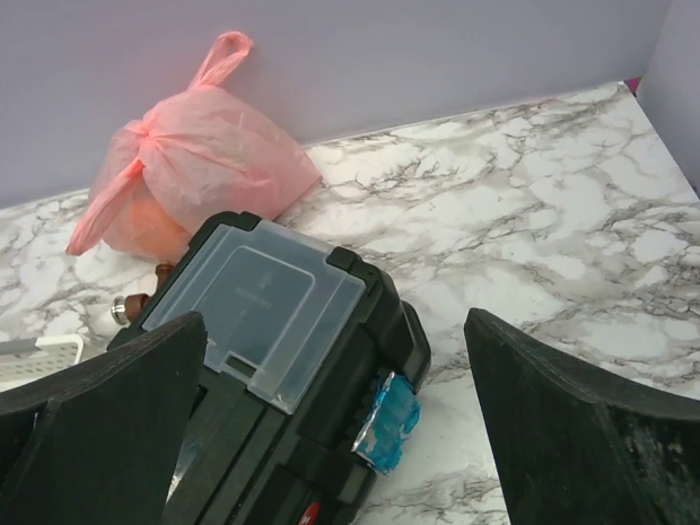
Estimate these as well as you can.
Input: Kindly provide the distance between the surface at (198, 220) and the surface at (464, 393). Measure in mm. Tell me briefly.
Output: The surface at (198, 220) and the surface at (464, 393) sit about 372 mm from each other.
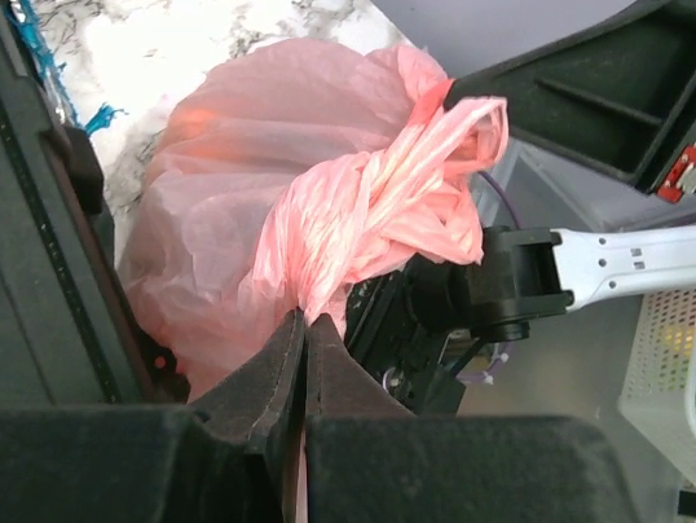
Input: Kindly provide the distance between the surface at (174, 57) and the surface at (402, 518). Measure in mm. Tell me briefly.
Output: The surface at (174, 57) and the surface at (402, 518) sit about 460 mm from each other.
